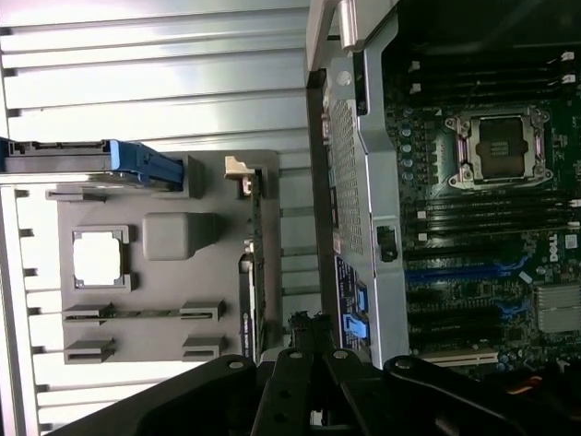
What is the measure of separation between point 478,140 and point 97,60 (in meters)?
0.380

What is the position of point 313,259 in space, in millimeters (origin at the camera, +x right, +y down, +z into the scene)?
(23, 42, 365)

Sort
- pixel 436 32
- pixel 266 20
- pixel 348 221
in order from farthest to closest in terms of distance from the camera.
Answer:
pixel 266 20, pixel 436 32, pixel 348 221

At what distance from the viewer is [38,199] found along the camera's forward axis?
0.361m

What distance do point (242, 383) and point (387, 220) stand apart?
0.126 metres

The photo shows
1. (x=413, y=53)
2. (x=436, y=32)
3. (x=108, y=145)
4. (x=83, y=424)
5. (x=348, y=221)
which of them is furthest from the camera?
(x=413, y=53)

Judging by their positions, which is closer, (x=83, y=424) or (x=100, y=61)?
(x=83, y=424)

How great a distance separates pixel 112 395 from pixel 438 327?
1.103ft

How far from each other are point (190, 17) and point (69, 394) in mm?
402

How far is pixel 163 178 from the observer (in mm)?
275

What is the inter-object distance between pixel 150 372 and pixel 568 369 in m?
0.413

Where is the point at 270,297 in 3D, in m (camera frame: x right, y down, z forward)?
(-0.020, 0.078, 0.358)

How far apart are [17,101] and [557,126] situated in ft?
1.745

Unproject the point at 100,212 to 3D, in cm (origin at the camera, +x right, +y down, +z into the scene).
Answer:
(-18.7, -0.5, 35.5)

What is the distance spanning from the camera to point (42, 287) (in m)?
0.363

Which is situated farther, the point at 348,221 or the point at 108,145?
the point at 348,221

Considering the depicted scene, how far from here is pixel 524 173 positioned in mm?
344

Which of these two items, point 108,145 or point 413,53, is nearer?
point 108,145

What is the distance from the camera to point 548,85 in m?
0.342

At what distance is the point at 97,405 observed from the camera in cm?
36.7

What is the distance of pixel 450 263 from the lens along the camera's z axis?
346 millimetres

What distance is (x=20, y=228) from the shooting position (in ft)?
1.186

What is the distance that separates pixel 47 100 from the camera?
0.361m
